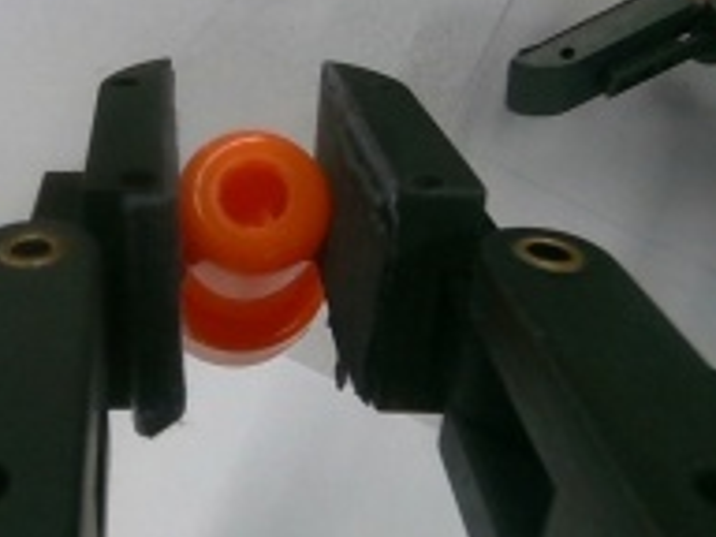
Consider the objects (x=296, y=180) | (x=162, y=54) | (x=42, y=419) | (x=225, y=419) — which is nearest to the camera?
(x=42, y=419)

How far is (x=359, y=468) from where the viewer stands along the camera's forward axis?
0.685ft

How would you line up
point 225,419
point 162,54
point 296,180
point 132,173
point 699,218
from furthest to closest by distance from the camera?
1. point 699,218
2. point 162,54
3. point 225,419
4. point 296,180
5. point 132,173

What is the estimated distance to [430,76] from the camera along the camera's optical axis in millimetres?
301

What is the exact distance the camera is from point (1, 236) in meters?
0.076

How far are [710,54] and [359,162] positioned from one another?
138 mm

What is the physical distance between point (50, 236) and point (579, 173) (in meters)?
0.241

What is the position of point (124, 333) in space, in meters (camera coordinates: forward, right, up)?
(0.084, -0.025, -0.007)

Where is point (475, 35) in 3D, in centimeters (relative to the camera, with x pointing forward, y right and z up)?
(32.1, 4.4, 9.0)

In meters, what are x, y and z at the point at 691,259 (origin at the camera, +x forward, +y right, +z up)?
(0.285, 0.104, 0.004)

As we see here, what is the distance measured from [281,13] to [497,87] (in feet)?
0.275

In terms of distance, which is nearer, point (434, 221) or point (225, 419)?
point (434, 221)

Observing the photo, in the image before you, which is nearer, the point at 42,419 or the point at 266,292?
the point at 42,419

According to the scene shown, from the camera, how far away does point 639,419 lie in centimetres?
6.5

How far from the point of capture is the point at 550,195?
28.3 cm

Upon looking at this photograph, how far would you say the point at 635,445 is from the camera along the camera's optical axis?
6.3 cm

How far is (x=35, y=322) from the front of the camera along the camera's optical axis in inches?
2.59

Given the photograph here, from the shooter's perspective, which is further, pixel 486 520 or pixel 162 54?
pixel 162 54

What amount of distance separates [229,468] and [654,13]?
0.470 feet

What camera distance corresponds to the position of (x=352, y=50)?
0.297m

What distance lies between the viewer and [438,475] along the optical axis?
0.215 m

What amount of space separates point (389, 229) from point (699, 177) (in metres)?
0.249

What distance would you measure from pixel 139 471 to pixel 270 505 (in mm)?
32
